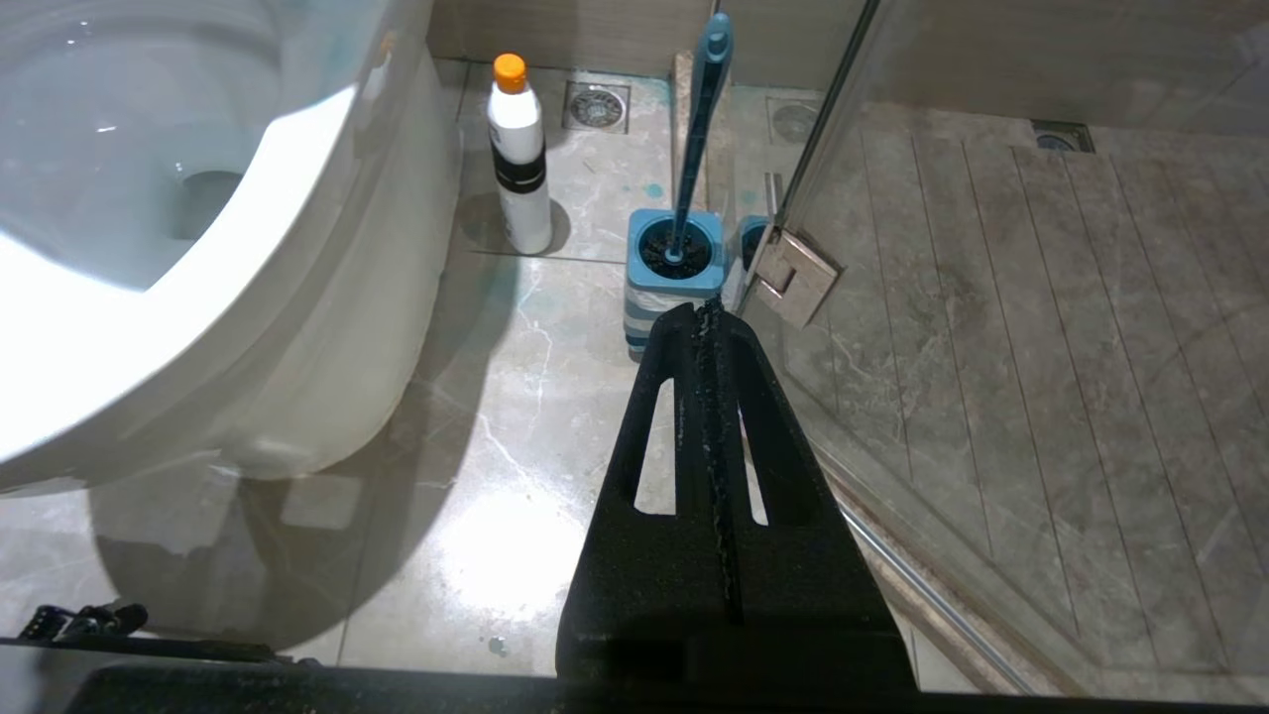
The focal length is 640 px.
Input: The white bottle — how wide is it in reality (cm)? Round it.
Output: 5 centimeters
